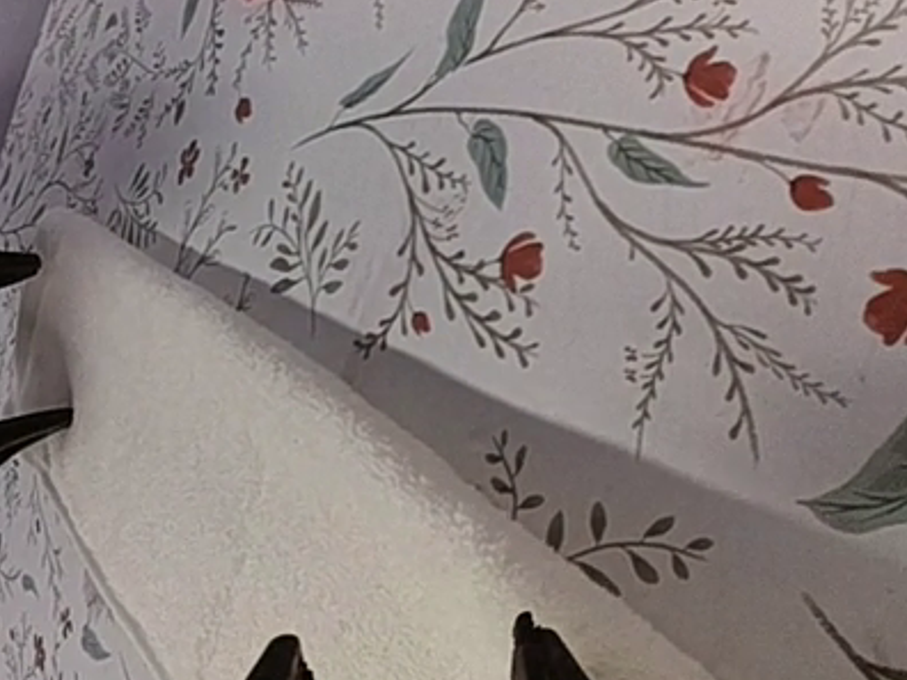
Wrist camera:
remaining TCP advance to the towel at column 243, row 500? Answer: The towel at column 243, row 500: 94 millimetres.
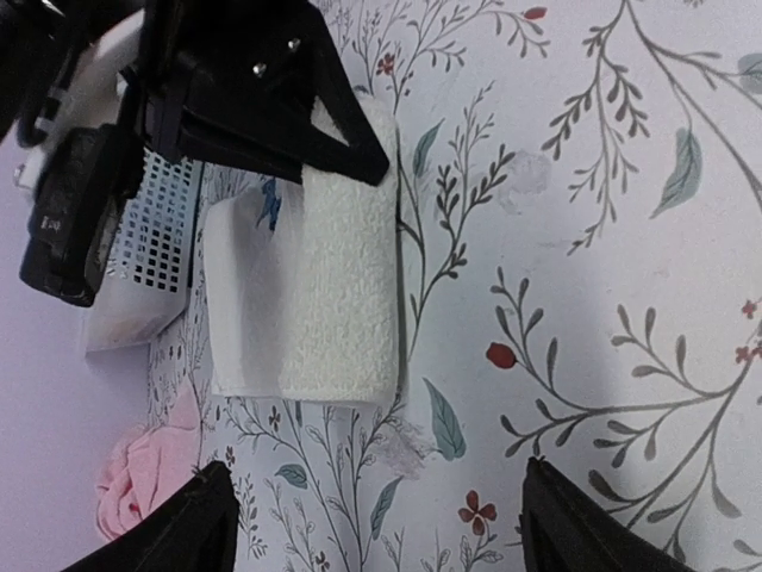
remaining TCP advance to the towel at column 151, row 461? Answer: The towel at column 151, row 461: 170 millimetres.
